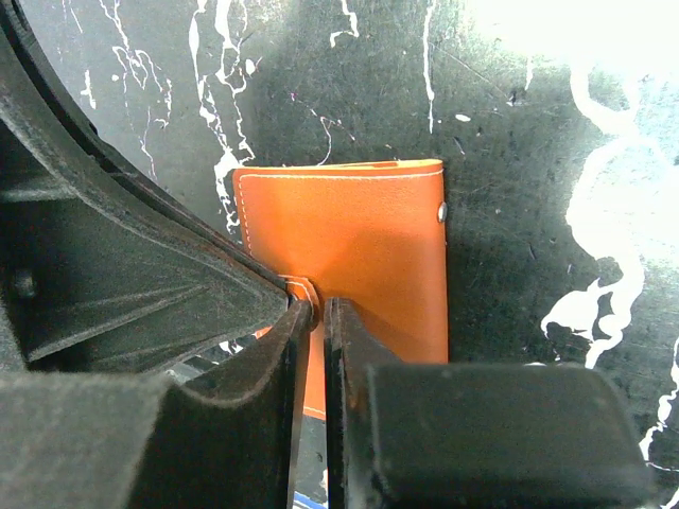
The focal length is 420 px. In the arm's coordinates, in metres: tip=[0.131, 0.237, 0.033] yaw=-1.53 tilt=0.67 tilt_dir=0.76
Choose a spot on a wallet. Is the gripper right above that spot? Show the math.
Wallet: at (354, 232)
Spot straight below the gripper: (322, 301)
Offset right in the picture ≈ 0.011 m
Offset up in the picture ≈ 0.028 m
Picture right, in the arm's axes = (cos(yaw), sin(yaw)) = (cos(-1.53), sin(-1.53)) = (0.041, -0.999)
Picture up, in the arm's axes = (-sin(yaw), cos(yaw)) = (0.999, 0.041)
Move = offset right × picture right + offset up × picture up = 0.011 × (0.041, -0.999) + 0.028 × (0.999, 0.041) = (0.028, -0.010) m
Target = tip + move = (0.131, 0.237) + (0.028, -0.010) = (0.159, 0.227) m
Length of the move = √(0.028² + (-0.010)²) = 0.030 m
Lined up (within 0.02 m)? 0.030 ≥ 0.02, so no
